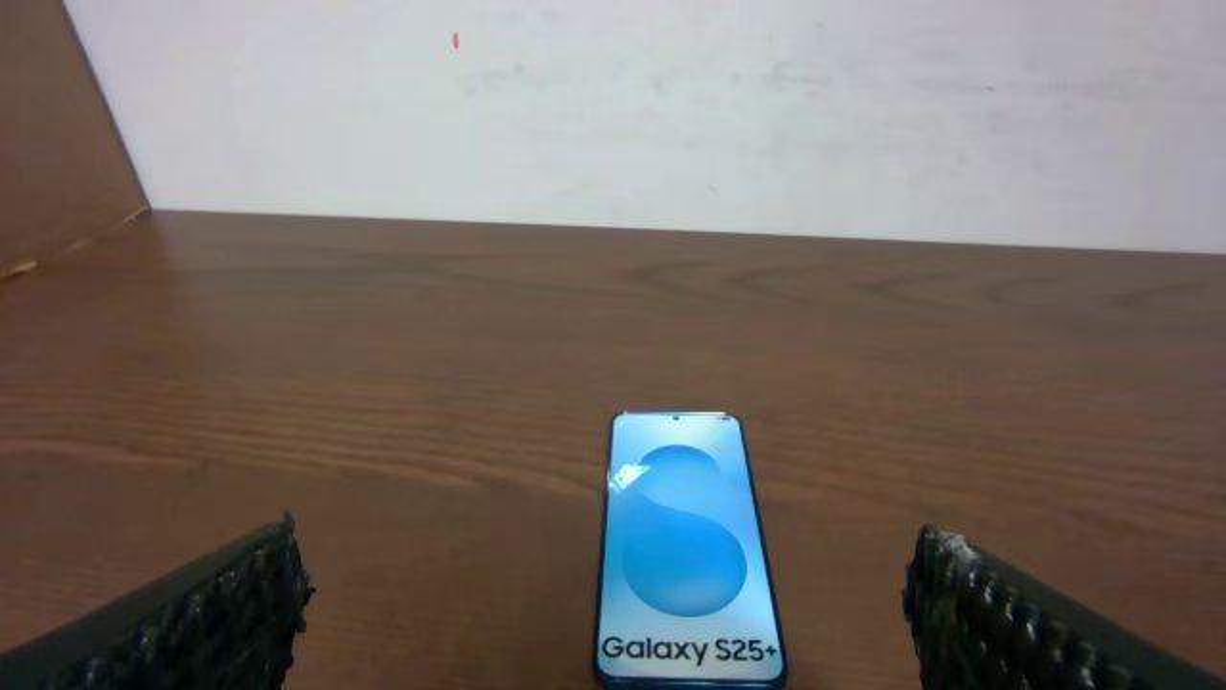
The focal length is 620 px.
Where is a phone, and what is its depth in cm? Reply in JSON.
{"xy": [686, 614], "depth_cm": 25.4}
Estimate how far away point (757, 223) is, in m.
0.591
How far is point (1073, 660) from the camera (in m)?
0.066
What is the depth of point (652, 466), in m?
0.325
